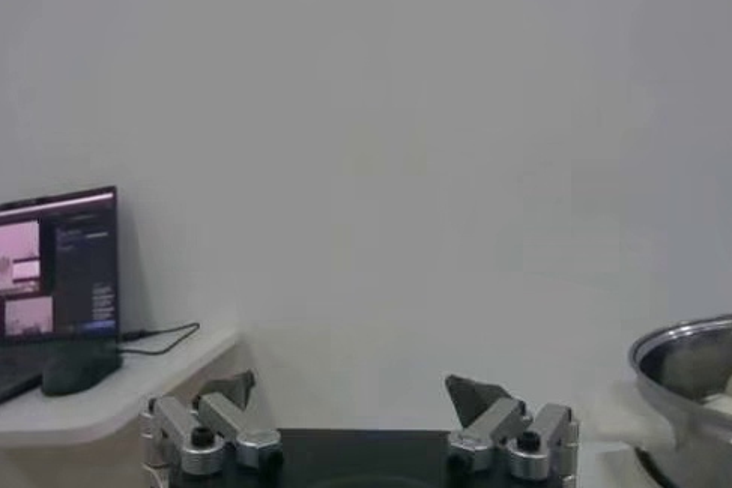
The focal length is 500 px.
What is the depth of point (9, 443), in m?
0.47
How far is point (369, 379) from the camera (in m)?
0.76
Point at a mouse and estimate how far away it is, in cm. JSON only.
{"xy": [75, 371], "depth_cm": 57.3}
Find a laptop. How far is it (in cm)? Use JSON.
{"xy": [32, 301], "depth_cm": 81.8}
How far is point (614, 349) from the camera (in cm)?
67.6
